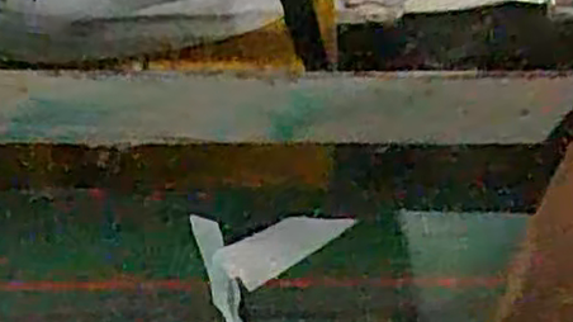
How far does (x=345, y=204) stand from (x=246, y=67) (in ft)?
0.257

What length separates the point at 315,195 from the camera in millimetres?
353

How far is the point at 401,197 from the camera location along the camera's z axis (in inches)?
13.76

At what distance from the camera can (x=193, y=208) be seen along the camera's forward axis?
0.344 meters

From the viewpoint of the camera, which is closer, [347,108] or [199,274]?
[199,274]

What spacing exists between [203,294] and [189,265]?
0.55 inches

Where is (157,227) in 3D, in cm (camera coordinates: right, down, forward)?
(-4.9, 2.5, 33.5)

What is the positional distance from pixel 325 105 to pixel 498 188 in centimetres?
8.9

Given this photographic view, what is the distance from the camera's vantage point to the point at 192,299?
31.4 centimetres

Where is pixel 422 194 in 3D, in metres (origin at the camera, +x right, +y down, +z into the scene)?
(0.054, 0.013, 0.347)

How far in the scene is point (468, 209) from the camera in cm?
33.7

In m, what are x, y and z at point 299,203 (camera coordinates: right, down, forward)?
(0.005, 0.017, 0.351)

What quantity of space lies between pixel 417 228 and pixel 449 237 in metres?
0.013

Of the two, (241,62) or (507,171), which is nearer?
(507,171)

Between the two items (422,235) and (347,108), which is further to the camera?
(347,108)

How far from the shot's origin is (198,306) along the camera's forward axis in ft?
1.025

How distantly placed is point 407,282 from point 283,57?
11.6 centimetres

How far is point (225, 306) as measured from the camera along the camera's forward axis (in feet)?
1.021

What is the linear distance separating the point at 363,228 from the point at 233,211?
0.167 ft

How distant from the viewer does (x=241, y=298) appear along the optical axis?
31.5 centimetres

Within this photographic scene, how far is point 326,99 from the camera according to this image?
38.6cm
